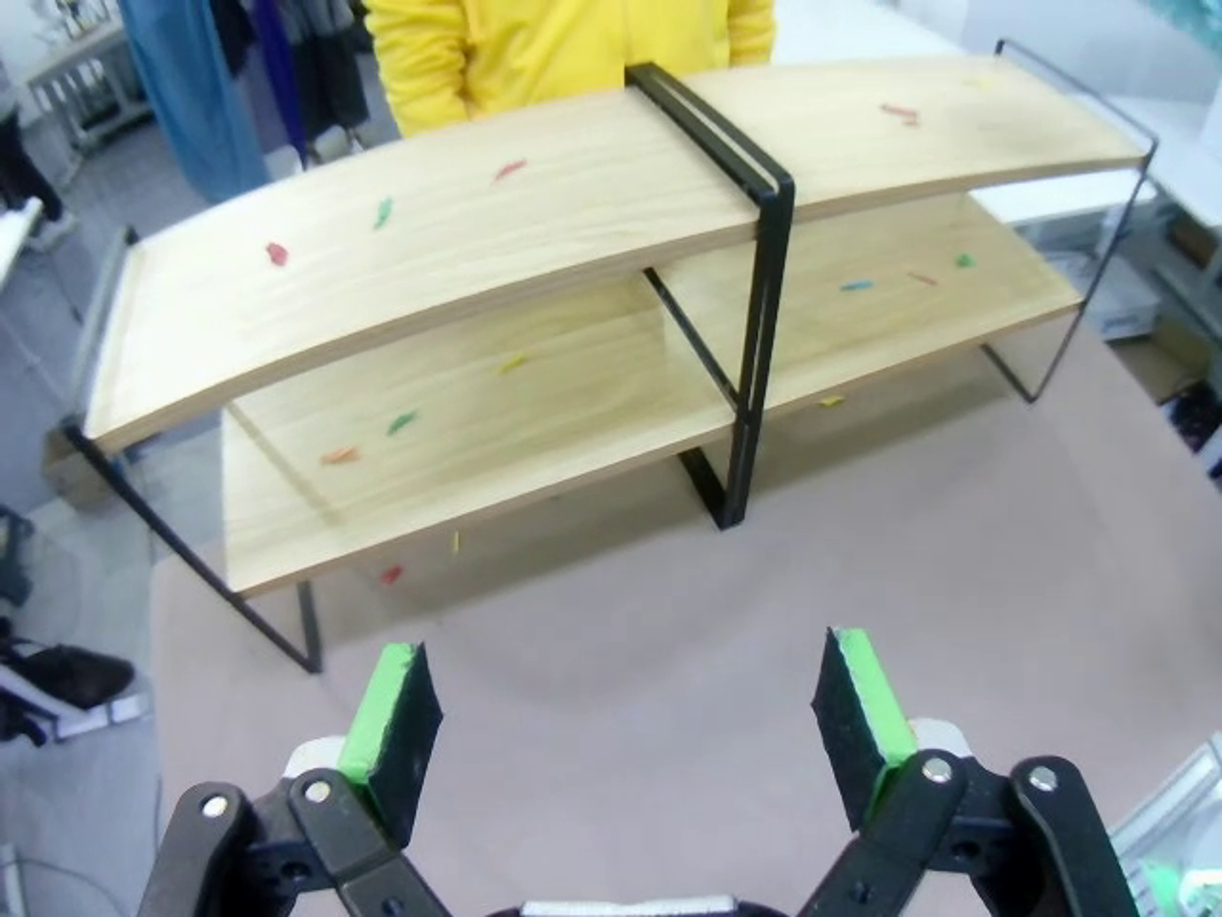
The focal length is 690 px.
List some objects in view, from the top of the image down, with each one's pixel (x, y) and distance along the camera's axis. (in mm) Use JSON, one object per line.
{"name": "cardboard box", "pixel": [1173, 358], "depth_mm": 1703}
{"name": "cardboard box", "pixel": [63, 469], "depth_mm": 1746}

